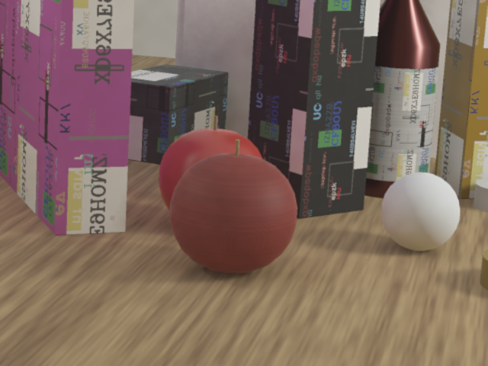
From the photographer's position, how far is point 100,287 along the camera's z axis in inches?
33.32

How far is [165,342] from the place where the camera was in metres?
0.755

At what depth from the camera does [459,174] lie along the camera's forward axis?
3.744ft

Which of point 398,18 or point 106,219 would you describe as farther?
point 398,18

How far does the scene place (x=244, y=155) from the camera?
2.899ft

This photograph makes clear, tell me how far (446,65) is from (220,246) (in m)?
0.396

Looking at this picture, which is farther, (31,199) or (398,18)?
(398,18)

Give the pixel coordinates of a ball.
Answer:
(420, 211)

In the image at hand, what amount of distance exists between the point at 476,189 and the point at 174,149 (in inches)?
10.74

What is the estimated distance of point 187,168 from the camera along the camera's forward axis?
3.149 feet

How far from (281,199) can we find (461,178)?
0.312m

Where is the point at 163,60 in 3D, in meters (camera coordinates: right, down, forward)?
(-0.108, -0.164, 1.839)

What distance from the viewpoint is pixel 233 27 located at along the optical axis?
51.02 inches

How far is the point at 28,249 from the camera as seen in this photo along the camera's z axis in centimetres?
91.8

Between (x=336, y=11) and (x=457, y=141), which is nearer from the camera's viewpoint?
(x=336, y=11)

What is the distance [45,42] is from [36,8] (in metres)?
0.037

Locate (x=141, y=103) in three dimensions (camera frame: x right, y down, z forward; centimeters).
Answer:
(-8.9, -6.9, 119.6)

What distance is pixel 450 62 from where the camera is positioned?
116.6cm
